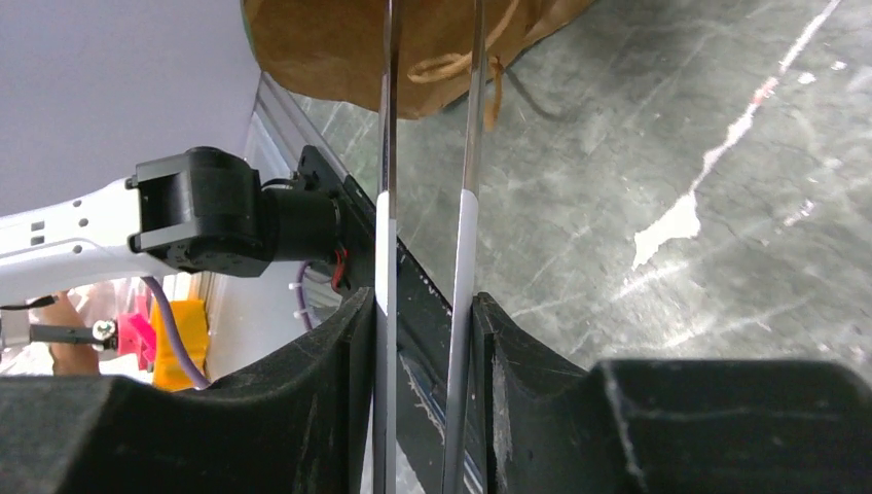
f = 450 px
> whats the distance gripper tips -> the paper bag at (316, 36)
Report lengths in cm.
16.3 centimetres
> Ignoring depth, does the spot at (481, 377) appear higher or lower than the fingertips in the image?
lower
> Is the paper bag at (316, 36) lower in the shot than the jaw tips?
no
